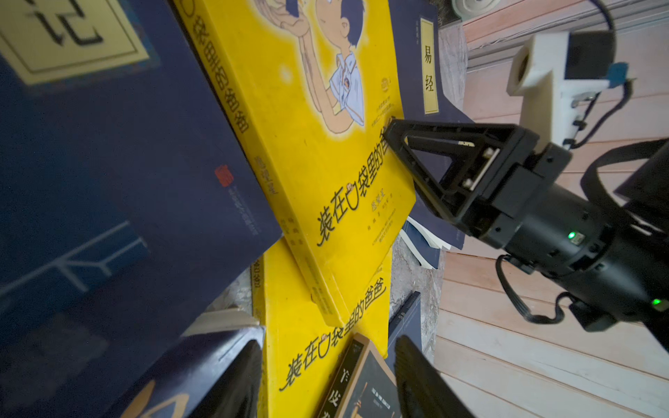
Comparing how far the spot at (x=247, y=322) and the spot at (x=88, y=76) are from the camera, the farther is the spot at (x=247, y=322).
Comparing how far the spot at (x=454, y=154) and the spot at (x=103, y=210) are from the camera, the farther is the spot at (x=454, y=154).
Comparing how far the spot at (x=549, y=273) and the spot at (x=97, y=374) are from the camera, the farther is the spot at (x=549, y=273).
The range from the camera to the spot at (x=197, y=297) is nine centimetres.
